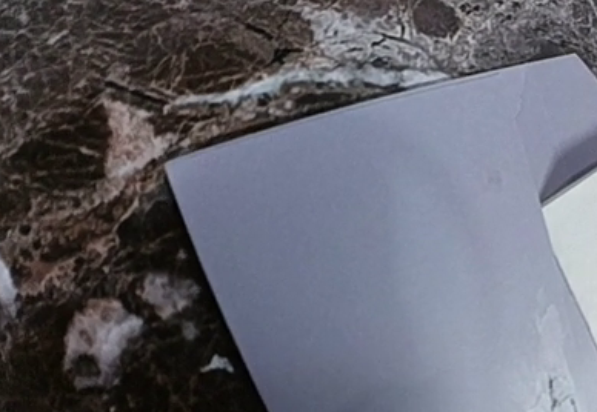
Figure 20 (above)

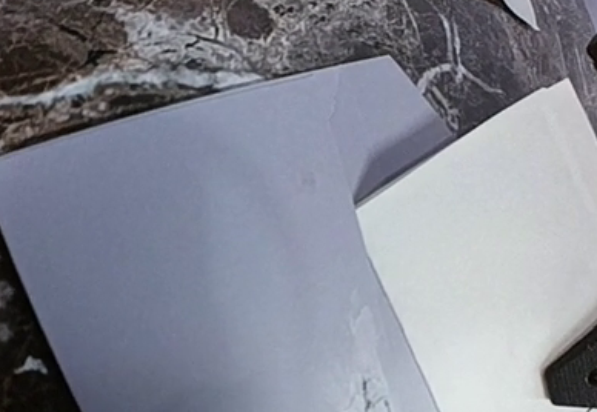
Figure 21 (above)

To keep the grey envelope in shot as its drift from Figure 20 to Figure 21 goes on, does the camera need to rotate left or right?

Left.

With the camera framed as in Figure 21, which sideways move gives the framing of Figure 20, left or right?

Left.

